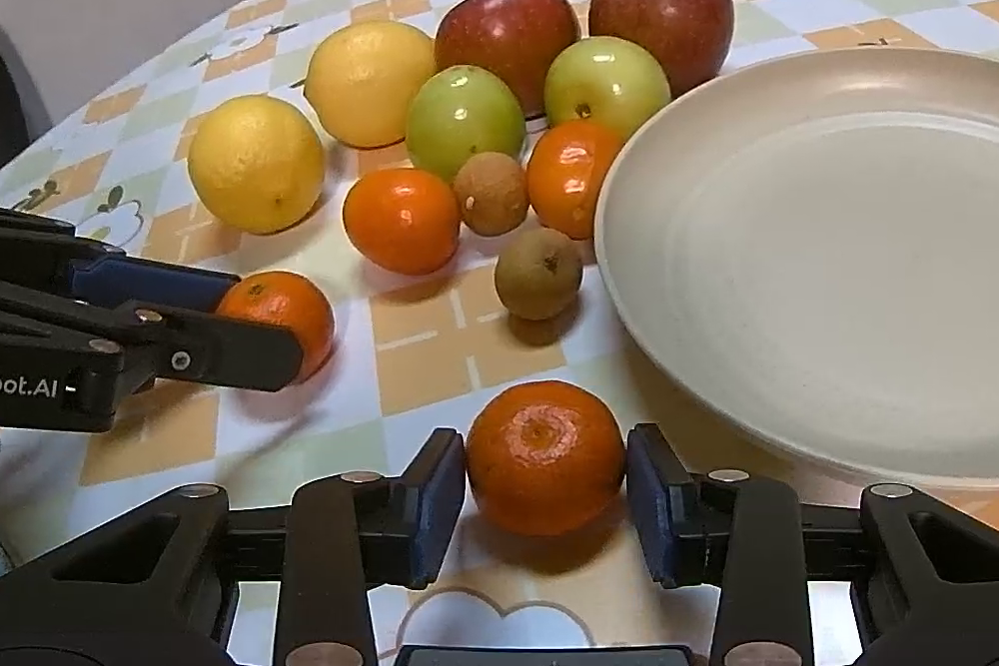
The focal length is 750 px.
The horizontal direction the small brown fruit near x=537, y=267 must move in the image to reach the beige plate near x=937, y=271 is right.
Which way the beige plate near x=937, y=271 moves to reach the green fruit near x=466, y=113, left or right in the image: left.
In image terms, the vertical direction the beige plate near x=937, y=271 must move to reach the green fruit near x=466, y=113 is up.
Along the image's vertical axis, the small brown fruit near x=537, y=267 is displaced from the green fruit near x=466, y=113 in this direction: down.
